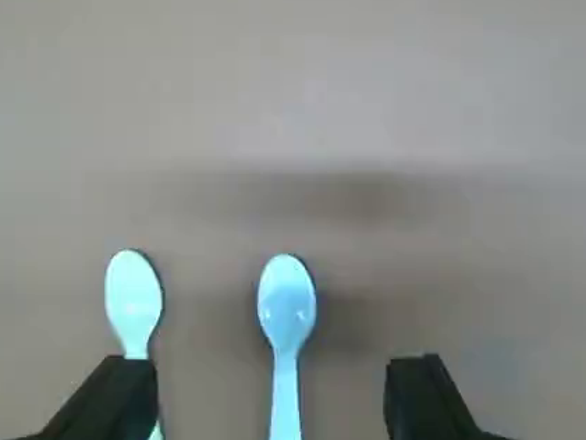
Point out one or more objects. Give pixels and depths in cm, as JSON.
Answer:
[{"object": "green spoon", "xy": [137, 337], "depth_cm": 32.2}]

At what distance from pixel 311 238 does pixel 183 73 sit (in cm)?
12.0

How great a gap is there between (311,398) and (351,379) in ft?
0.088

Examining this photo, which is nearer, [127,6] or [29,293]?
[127,6]

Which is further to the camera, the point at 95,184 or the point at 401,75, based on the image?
the point at 95,184

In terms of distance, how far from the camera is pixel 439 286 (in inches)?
12.08

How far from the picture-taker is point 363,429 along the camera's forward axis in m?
0.322

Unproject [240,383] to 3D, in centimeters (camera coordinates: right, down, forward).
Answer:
(-3.1, 9.7, 32.6)

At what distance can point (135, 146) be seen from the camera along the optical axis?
31.5 centimetres

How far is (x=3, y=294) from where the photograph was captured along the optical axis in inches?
13.19

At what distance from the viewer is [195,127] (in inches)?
12.21

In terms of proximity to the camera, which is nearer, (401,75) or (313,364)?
(401,75)

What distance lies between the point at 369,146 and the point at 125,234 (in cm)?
15.2

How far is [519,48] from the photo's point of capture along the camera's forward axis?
28.6 cm

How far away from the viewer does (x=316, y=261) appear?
31.2cm

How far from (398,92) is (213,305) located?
0.163 metres

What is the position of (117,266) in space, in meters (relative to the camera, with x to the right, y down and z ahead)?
(-0.102, 0.027, 0.319)

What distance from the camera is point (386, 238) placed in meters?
0.307
